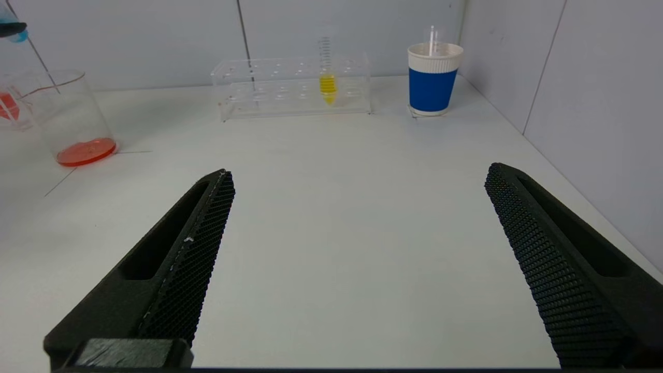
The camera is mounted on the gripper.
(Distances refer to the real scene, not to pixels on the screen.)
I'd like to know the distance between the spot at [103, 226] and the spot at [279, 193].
My estimate is 18.1 centimeters.
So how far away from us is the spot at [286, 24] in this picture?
61.2 centimeters or so.
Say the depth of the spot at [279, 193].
Somewhere near 37.2 centimeters.
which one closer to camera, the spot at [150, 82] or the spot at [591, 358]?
The spot at [591, 358] is closer.
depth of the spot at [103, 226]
Its depth is about 34.2 centimeters.
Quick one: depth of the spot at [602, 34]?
31.5 centimeters or so.
